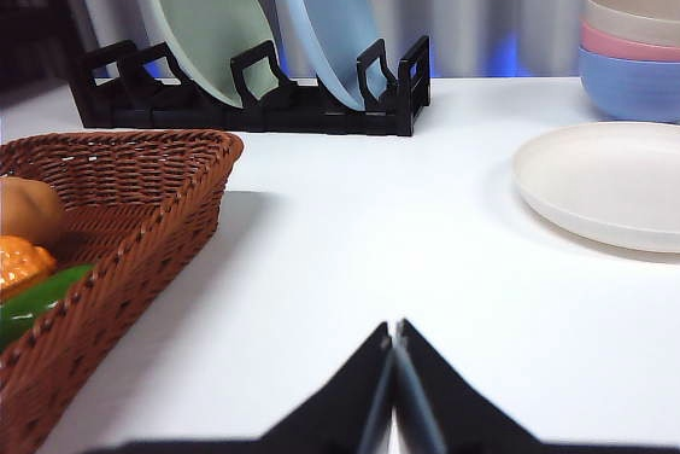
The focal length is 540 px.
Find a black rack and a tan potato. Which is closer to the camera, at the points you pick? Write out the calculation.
Black rack: pixel (133, 99), depth ≈ 63.5 cm
Tan potato: pixel (30, 204), depth ≈ 33.4 cm
Compare the depths: 33.4 < 63.5
Closer to the camera: tan potato
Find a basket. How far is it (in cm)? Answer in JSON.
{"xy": [140, 192], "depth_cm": 43.0}
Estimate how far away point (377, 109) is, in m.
0.58
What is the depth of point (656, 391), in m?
0.26
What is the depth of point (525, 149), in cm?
46.3
